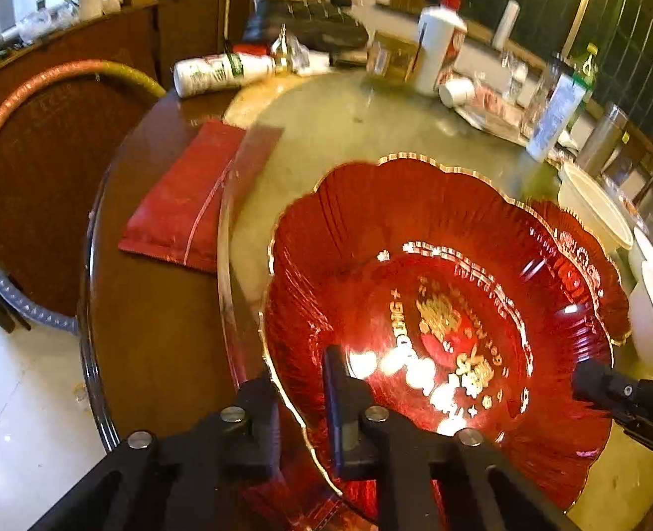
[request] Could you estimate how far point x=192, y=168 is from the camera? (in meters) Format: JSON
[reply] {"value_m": 0.232}
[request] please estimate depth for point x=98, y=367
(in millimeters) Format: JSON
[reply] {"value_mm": 142}
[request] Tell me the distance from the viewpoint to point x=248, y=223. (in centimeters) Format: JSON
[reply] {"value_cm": 21.3}
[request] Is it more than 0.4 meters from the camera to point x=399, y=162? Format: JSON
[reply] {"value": false}
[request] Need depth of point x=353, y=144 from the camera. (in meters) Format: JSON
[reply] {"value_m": 0.304}
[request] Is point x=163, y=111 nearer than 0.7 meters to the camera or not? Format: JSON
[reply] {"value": true}
